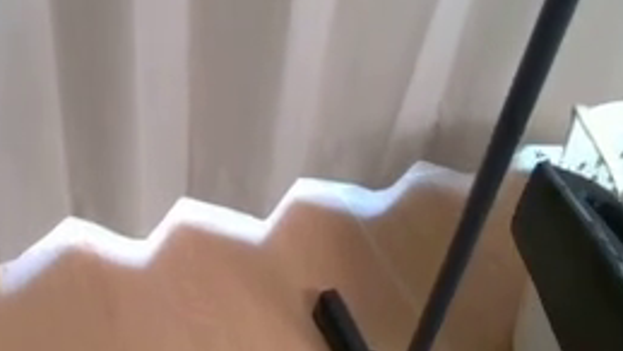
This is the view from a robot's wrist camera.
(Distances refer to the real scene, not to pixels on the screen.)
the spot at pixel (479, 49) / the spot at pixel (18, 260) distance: 0.74 metres.
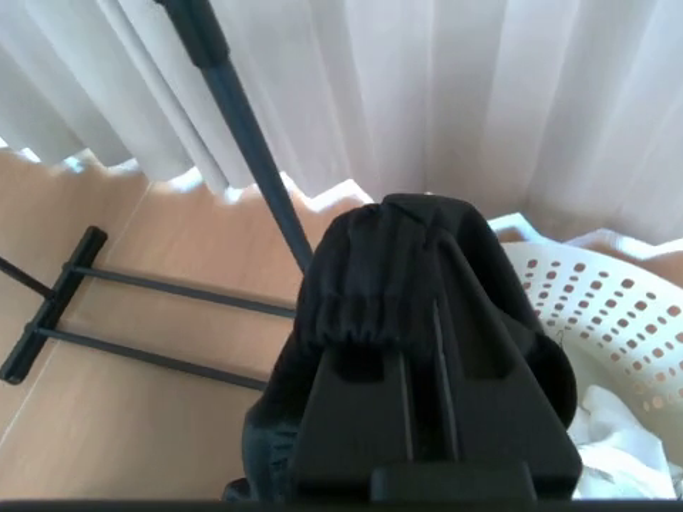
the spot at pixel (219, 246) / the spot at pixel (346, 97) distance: 0.52 metres.
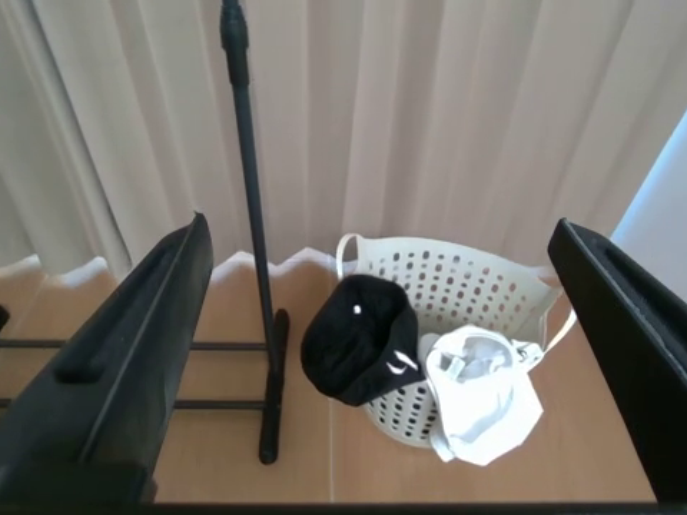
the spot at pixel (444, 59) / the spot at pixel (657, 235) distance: 0.74 metres.
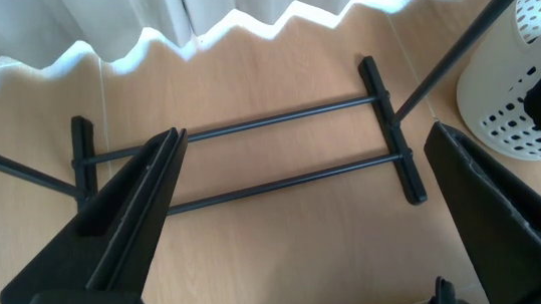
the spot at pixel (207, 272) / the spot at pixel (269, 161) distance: 0.29 metres.
